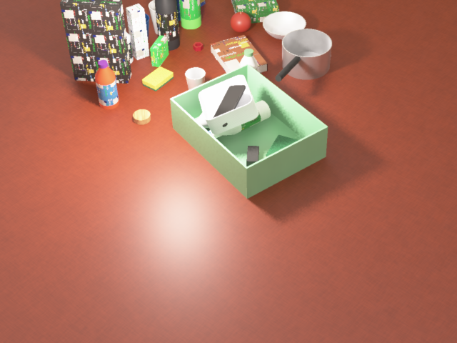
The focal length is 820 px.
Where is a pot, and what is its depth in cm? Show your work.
Location: (305, 47)
Edge pixels: (282, 53), (330, 59)
Apparent size = √((330 - 282)² + (59 - 53)²) = 48 px
Real size ≈ 16.4 cm
Depth = focal length × real size / apparent size = 820 × 16.4 / 48 = 280.2 cm
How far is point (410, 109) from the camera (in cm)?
265.9
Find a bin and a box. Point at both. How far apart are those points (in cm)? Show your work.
Bin: at (233, 116), depth ≈ 244.7 cm
Box: at (96, 38), depth ≈ 269.1 cm
Gap in the image plane ≈ 52.4 cm
Depth gap = 269.1 - 244.7 = 24.4 cm
Straight-line distance = √(gap in the image plane² + depth gap²) = √(52.4² + 24.4²) = 57.8 cm
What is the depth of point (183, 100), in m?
2.576
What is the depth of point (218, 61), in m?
2.880
